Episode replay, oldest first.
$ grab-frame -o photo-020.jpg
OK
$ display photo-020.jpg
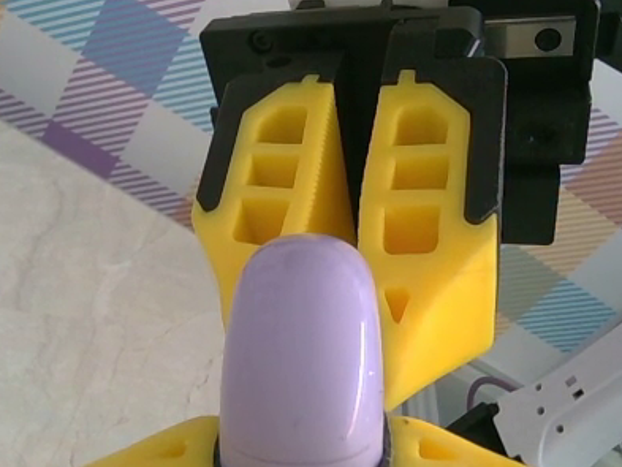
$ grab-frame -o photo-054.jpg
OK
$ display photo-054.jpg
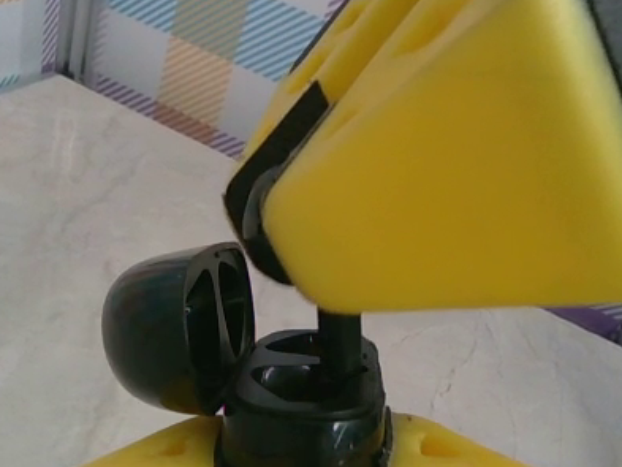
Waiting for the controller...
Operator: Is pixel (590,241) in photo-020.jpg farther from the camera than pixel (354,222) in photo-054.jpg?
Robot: Yes
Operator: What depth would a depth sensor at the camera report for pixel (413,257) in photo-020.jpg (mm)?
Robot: Approximately 110 mm
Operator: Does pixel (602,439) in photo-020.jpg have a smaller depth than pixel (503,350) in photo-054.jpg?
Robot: Yes
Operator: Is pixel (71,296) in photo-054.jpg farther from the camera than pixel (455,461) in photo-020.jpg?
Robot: Yes
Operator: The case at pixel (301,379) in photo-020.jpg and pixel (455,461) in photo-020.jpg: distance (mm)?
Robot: Approximately 21 mm
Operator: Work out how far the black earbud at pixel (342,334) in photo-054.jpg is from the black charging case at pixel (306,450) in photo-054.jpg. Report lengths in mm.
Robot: Approximately 15 mm
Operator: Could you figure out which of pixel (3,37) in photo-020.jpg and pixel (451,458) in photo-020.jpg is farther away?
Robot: Pixel (3,37) in photo-020.jpg
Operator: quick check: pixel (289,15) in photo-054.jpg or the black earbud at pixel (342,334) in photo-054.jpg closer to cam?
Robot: The black earbud at pixel (342,334) in photo-054.jpg
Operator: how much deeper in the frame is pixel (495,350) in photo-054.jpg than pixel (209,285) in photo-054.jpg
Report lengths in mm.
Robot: Approximately 480 mm
